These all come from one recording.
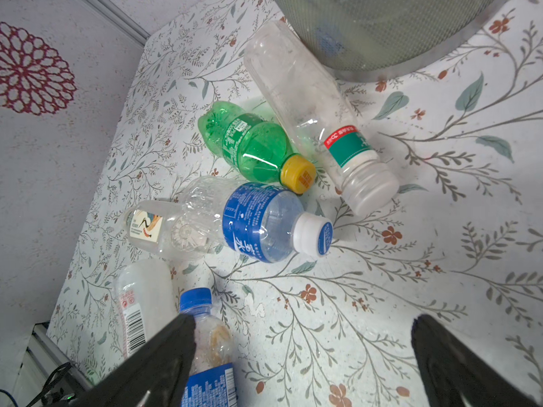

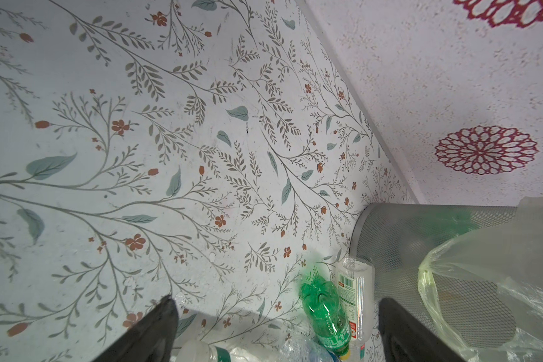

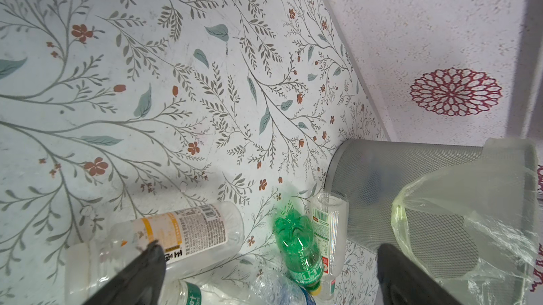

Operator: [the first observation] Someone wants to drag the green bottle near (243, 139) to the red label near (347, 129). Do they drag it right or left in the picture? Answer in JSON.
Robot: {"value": "right"}
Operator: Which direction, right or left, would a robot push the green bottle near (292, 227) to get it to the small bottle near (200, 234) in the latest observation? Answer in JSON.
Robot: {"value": "left"}
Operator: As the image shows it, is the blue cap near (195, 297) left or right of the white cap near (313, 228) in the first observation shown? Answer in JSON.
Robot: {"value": "left"}
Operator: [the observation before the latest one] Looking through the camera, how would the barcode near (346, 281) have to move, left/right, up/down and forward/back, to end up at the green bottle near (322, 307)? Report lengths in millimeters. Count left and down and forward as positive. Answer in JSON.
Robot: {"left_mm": 53, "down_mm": 15, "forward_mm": -55}
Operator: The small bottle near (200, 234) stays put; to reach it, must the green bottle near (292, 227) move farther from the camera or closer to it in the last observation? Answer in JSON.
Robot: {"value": "closer"}
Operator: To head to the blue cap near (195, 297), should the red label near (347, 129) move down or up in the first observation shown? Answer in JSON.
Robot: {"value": "down"}
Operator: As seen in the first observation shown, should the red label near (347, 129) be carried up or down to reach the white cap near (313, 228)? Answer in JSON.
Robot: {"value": "down"}
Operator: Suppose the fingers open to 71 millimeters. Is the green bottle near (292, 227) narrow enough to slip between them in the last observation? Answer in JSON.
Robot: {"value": true}
